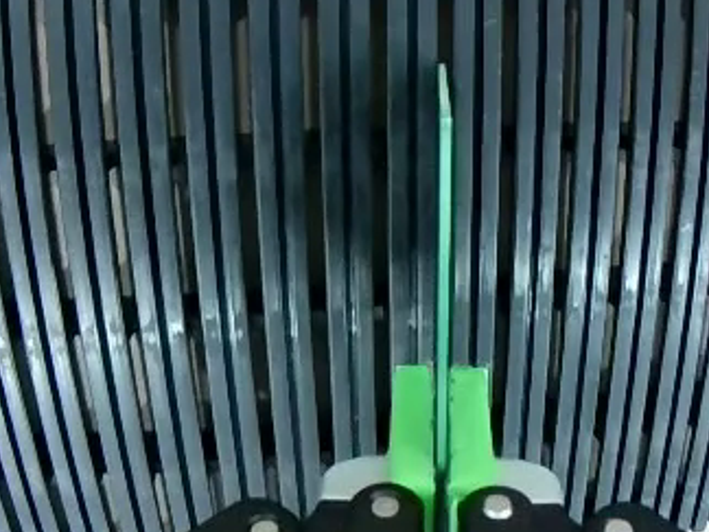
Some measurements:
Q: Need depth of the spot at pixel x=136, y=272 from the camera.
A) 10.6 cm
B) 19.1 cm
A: B)
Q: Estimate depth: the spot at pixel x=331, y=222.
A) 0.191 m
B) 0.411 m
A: A)
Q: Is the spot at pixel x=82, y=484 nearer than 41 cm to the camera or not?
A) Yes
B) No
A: A)
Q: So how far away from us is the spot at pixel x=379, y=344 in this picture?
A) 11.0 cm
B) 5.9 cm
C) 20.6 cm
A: C)
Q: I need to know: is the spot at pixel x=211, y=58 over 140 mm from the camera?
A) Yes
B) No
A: A)
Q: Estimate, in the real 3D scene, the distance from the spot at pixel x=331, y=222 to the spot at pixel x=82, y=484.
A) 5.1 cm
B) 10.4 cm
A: B)
